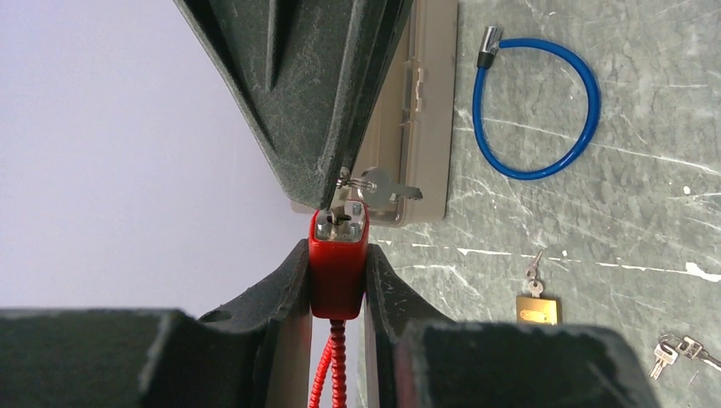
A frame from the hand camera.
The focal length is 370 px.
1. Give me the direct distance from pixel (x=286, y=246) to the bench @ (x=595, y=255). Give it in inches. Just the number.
21
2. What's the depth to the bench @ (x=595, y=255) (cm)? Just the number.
44
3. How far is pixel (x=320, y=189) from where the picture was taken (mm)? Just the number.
109
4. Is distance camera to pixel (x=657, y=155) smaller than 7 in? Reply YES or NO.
NO
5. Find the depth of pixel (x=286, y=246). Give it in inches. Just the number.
29
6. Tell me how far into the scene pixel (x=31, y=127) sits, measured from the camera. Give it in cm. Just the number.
52
